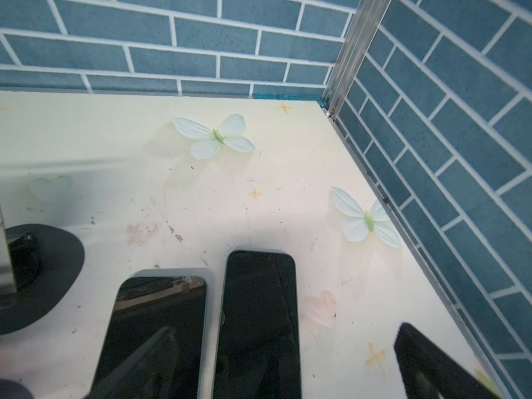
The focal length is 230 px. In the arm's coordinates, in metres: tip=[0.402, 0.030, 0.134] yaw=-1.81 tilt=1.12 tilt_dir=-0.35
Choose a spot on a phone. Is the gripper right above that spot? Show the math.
Phone: at (261, 321)
Spot straight below the gripper: (248, 360)
Offset right in the picture ≈ 0.009 m
Offset up in the picture ≈ 0.028 m
Picture right, in the arm's axes = (cos(yaw), sin(yaw)) = (cos(-1.81), sin(-1.81)) = (-0.237, -0.972)
Picture up, in the arm's axes = (-sin(yaw), cos(yaw)) = (0.972, -0.237)
Move = offset right · picture right + offset up · picture up = 0.009 · (-0.237, -0.972) + 0.028 · (0.972, -0.237) = (0.025, -0.015) m
New position = tip + move = (0.402, 0.030) + (0.025, -0.015) = (0.427, 0.015) m
Length of the move = √(0.025² + (-0.015)²) = 0.029 m
Lined up (within 0.02 m)? 0.029 ≥ 0.02, so no
